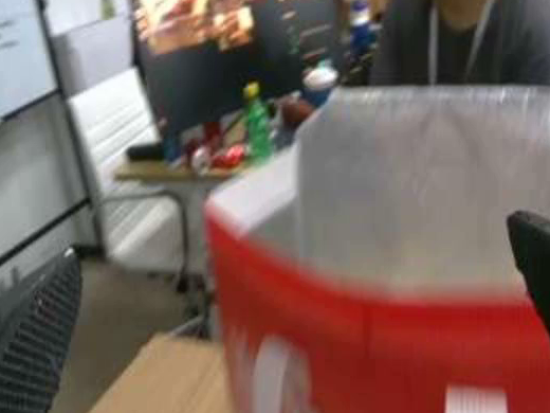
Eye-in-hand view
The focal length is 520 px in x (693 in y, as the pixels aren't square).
The range from the camera to the point at [274, 182] is 40 cm.
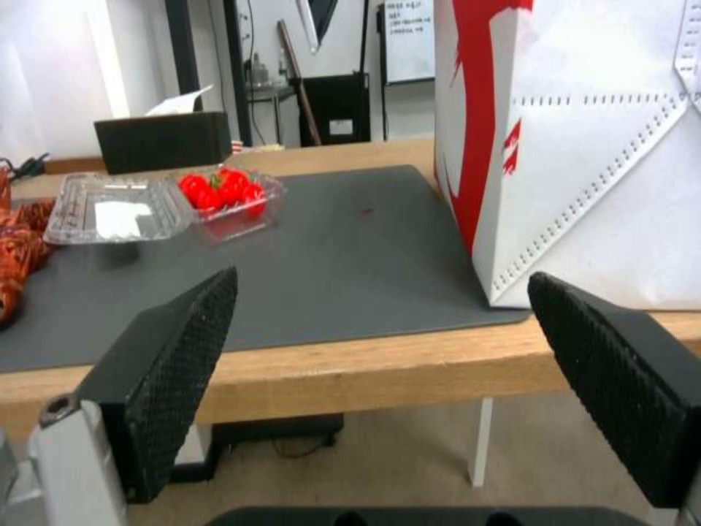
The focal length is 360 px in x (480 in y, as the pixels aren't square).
The range from the camera to the point at [470, 156] is 26 cm.
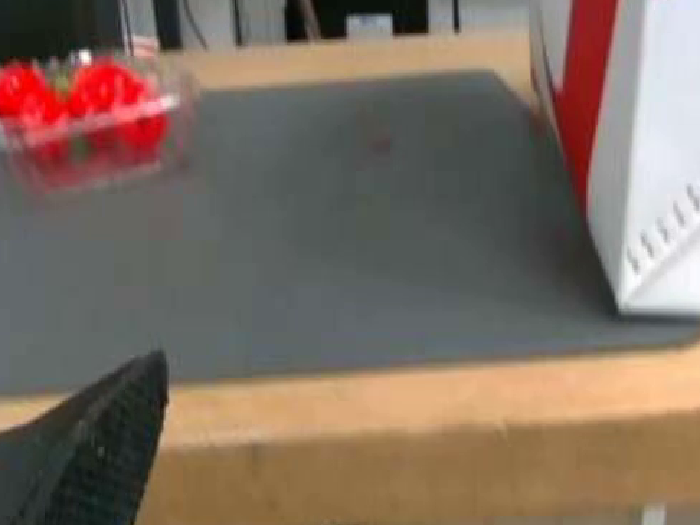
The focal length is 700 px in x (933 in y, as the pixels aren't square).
The range from the camera to the point at [287, 469] is 17 cm.
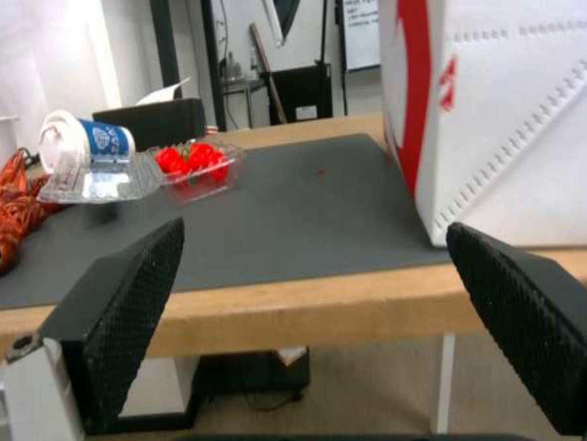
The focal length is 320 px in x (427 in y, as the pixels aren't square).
The range from the camera to the point at [247, 0] is 260 cm.
